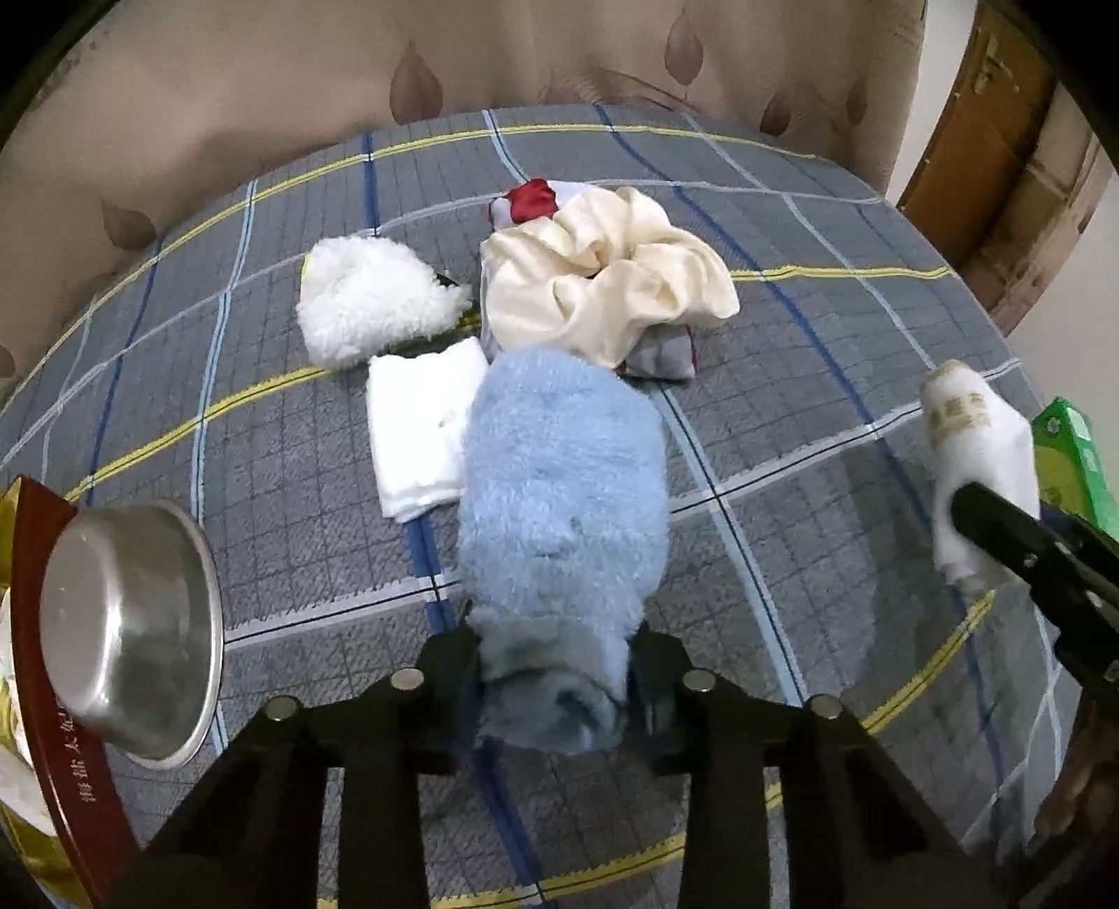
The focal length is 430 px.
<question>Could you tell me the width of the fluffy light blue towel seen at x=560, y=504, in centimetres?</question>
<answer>5.6 centimetres</answer>
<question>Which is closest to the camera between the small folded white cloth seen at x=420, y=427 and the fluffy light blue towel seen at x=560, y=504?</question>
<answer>The fluffy light blue towel</answer>
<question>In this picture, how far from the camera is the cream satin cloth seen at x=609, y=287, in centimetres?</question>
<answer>12.6 centimetres</answer>
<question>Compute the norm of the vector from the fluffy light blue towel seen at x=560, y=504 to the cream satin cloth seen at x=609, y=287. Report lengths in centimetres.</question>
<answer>7.2 centimetres</answer>
